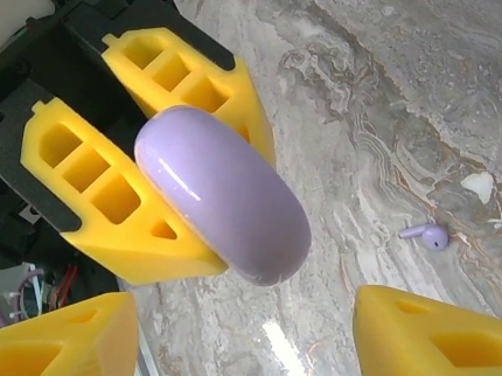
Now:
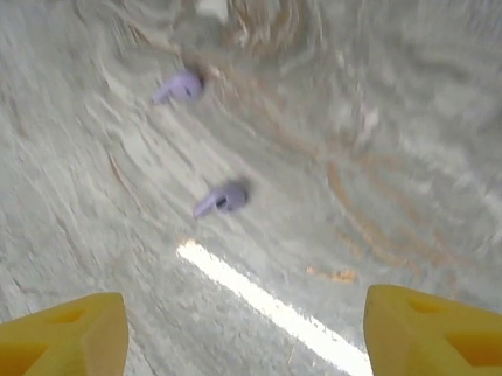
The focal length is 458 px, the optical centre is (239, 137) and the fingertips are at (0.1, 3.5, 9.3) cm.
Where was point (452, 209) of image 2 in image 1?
out of view
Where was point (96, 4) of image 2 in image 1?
[370, 138]
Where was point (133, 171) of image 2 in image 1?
[358, 279]
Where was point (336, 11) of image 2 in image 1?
out of view
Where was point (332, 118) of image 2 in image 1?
out of view
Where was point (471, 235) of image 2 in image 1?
out of view
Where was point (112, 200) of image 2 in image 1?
[330, 292]
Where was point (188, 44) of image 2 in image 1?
[444, 206]
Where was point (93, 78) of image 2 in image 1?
[348, 193]
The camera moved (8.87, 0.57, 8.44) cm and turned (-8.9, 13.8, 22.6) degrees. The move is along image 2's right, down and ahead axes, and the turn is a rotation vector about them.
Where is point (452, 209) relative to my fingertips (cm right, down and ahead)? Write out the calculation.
Match in image 1: out of view, so can't triangulate
Estimated depth ≈ 18.2 cm
Right of the camera = (x − centre x) × depth / focal length = (452 − 239) × 18.2 / 458 = 8.5 cm
Down from the camera = (y − centre y) × depth / focal length = (209 − 137) × 18.2 / 458 = 2.9 cm
From the fingertips = (right, down, depth) − fingertips = (8.5, 2.9, 18.2) − (0.1, 3.5, 9.3) = (8.4, -0.6, 8.9) cm
Between the fingers? no
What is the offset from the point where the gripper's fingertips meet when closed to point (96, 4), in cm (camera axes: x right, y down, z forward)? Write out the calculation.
Match in image 1: (370, 138)
Lens distortion: small
With the camera's turn undone = (370, 138) rotated by (8.9, -13.8, -22.6) degrees = (237, 41)
Disparity in x = 237 − 96 = 141 px
Pixels from centre = 237 − 239 = -2 px
Depth = (focal length × move right − pixels from centre × move ahead) / disparity = (458 × 8.87 − (-2) × 8.44) / 141 = (4062.46 − (-16.88)) / 141 = 4079.34 / 141 = 28.9 cm
Right of the camera = (x − centre x) × depth / focal length = (96 − 239) × 28.9 / 458 = -9.0 cm
Down from the camera = (y − centre y) × depth / focal length = (4 − 137) × 28.9 / 458 = -8.4 cm
From the fingertips = (right, down, depth) − fingertips = (-9.0, -8.4, 28.9) − (0.1, 3.5, 9.3) = (-9.1, -11.9, 19.6) cm
Between the fingers? no
